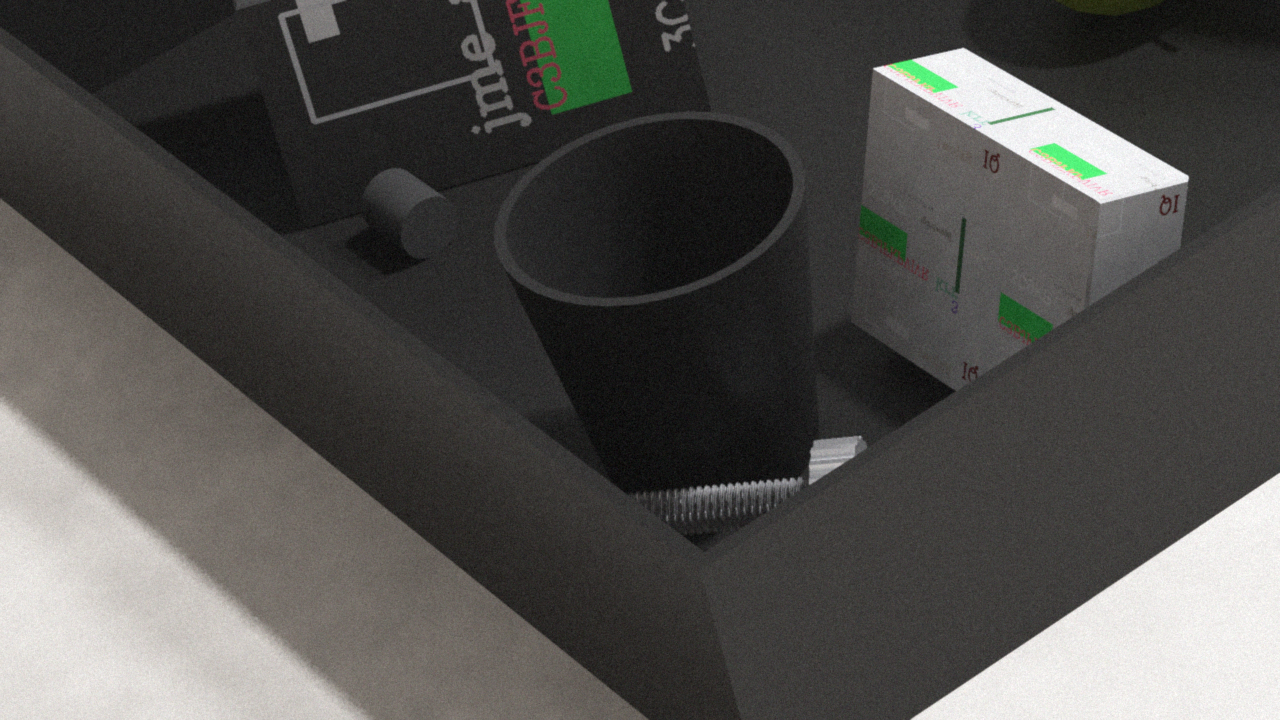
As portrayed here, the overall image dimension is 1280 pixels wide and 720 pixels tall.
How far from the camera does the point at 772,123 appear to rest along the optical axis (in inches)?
50.03

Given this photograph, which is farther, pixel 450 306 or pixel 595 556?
pixel 450 306

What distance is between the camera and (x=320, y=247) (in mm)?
1271

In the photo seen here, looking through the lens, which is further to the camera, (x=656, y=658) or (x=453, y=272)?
(x=453, y=272)

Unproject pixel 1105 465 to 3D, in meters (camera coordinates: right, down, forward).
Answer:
(0.108, 0.025, 1.077)

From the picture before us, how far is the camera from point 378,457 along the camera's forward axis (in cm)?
116.2

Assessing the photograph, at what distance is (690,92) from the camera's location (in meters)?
1.27

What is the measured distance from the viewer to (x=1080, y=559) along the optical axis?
108.5cm

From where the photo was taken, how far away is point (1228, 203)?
3.929 ft

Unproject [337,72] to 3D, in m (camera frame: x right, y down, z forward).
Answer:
(-0.082, -0.078, 1.252)

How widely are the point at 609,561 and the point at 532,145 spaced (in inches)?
9.49

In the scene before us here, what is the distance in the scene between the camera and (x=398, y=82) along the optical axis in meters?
1.26

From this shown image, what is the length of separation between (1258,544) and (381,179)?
0.938ft

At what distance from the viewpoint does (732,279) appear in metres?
1.09

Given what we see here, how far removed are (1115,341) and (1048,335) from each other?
0.060 ft

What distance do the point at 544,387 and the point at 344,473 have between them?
56 mm

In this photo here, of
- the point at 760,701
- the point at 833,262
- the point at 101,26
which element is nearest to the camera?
the point at 760,701
